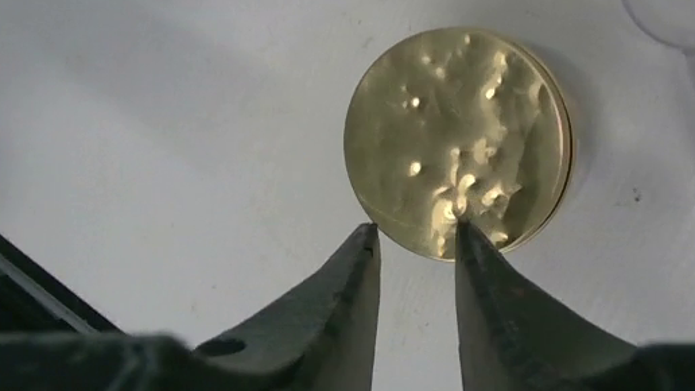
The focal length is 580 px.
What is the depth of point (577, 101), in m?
0.257
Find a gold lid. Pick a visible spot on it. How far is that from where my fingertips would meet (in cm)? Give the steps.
Where the fingertips would meet: pixel (418, 235), depth ≈ 14.9 cm
Gold lid: pixel (458, 130), depth ≈ 20.6 cm
Forward = object depth − fingertip depth = 20.6 − 14.9 = 5.7 cm
Right of the fingertips ≈ 1.4 cm
Down from the fingertips ≈ -3.0 cm
Distance = √(forward² + right² + down²) = √(5.7² + 1.4² + (-3.0)²) = 6.6 cm
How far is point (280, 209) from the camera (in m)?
0.317
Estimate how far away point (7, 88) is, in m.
0.401
